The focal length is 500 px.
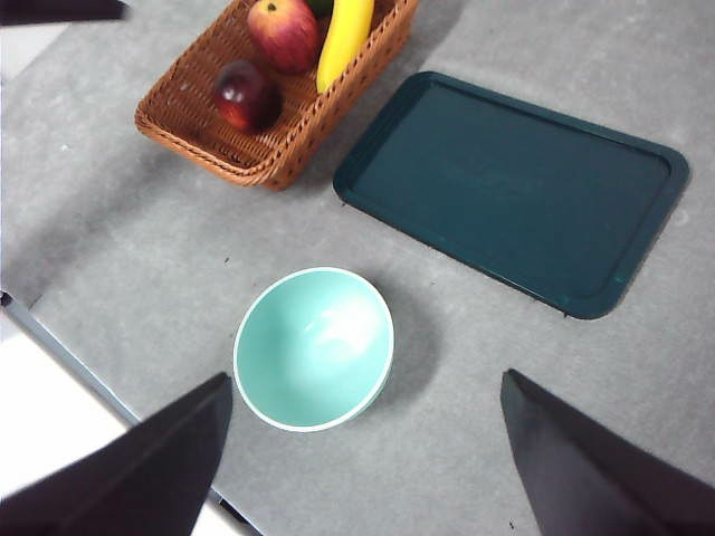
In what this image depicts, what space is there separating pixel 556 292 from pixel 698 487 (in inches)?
12.65

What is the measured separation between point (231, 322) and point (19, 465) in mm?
220

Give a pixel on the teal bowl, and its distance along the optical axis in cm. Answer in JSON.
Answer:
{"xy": [314, 350], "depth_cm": 40.9}

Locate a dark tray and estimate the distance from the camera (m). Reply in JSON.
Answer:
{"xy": [514, 184], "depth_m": 0.431}

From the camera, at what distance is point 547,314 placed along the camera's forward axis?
381mm

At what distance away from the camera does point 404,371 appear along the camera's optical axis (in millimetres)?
390

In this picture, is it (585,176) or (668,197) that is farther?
(585,176)

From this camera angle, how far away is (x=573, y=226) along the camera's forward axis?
0.40 metres

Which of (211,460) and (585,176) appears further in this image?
(585,176)

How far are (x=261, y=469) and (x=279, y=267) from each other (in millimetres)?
171

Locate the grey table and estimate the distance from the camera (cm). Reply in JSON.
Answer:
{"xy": [135, 247], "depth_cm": 51.2}

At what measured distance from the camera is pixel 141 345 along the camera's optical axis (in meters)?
0.46

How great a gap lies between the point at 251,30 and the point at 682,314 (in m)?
0.46

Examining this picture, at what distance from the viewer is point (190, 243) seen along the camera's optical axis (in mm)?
496

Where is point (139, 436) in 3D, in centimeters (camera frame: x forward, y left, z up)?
(9.0, 4.0, -3.0)

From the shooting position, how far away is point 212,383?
11.4cm

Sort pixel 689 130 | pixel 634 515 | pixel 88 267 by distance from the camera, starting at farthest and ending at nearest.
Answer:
pixel 88 267 > pixel 689 130 > pixel 634 515

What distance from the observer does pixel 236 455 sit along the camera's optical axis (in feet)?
1.29

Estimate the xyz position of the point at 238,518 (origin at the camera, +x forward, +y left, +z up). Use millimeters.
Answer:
(379, 96, -189)

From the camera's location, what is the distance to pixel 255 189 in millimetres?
506
